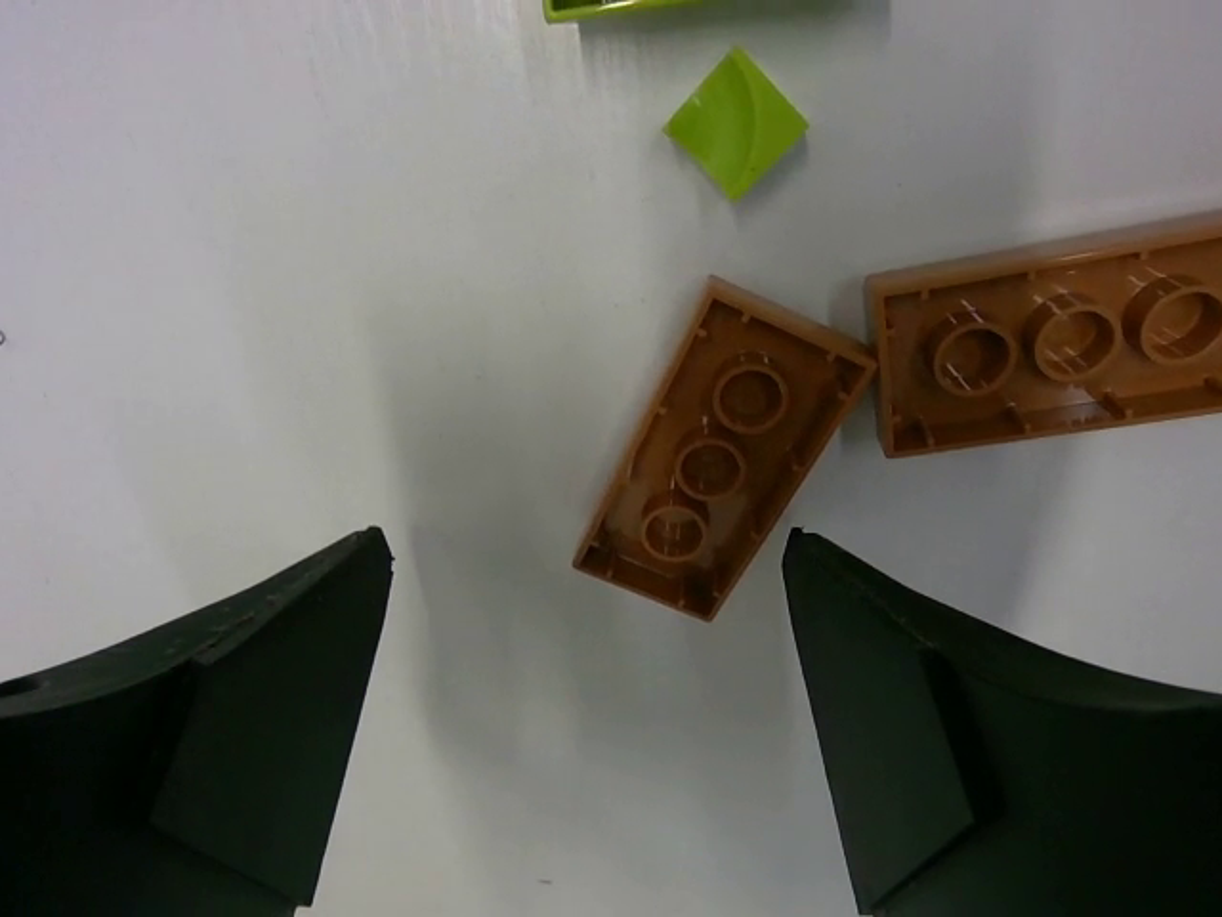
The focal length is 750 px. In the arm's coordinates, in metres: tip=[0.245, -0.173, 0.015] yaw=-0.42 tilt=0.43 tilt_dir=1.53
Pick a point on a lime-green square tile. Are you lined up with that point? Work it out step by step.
Lime-green square tile: at (734, 121)
Where the gripper would land: (585, 549)
Error right in the picture ≈ 0.025 m
Error up in the picture ≈ 0.079 m
Picture right, in the arm's axes = (cos(yaw), sin(yaw)) = (cos(-0.42), sin(-0.42)) = (0.913, -0.408)
Picture up, in the arm's axes = (-sin(yaw), cos(yaw)) = (0.408, 0.913)
Move = error right · picture right + error up · picture up = 0.025 · (0.913, -0.408) + 0.079 · (0.408, 0.913) = (0.055, 0.062) m
New position = tip + move = (0.245, -0.173) + (0.055, 0.062) = (0.300, -0.111) m
Length of the move = √(0.055² + 0.062²) = 0.083 m
Lined up (within 0.02 m)? 0.083 ≥ 0.02, so no
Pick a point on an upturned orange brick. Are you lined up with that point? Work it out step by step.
Upturned orange brick: at (722, 447)
Where the gripper would land: (585, 549)
Error right in the picture ≈ 0.026 m
Error up in the picture ≈ 0.024 m
Picture right, in the arm's axes = (cos(yaw), sin(yaw)) = (cos(-0.42), sin(-0.42)) = (0.913, -0.408)
Picture up, in the arm's axes = (-sin(yaw), cos(yaw)) = (0.408, 0.913)
Move = error right · picture right + error up · picture up = 0.026 · (0.913, -0.408) + 0.024 · (0.408, 0.913) = (0.034, 0.011) m
New position = tip + move = (0.245, -0.173) + (0.034, 0.011) = (0.279, -0.162) m
Length of the move = √(0.034² + 0.011²) = 0.036 m
Lined up (within 0.02 m)? 0.036 ≥ 0.02, so no
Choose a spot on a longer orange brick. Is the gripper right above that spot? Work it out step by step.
Longer orange brick: at (1049, 354)
Where the gripper would land: (585, 549)
Error right in the picture ≈ 0.079 m
Error up in the picture ≈ 0.044 m
Picture right, in the arm's axes = (cos(yaw), sin(yaw)) = (cos(-0.42), sin(-0.42)) = (0.913, -0.408)
Picture up, in the arm's axes = (-sin(yaw), cos(yaw)) = (0.408, 0.913)
Move = error right · picture right + error up · picture up = 0.079 · (0.913, -0.408) + 0.044 · (0.408, 0.913) = (0.090, 0.008) m
New position = tip + move = (0.245, -0.173) + (0.090, 0.008) = (0.335, -0.165) m
Length of the move = √(0.090² + 0.008²) = 0.090 m
Lined up (within 0.02 m)? 0.090 ≥ 0.02, so no
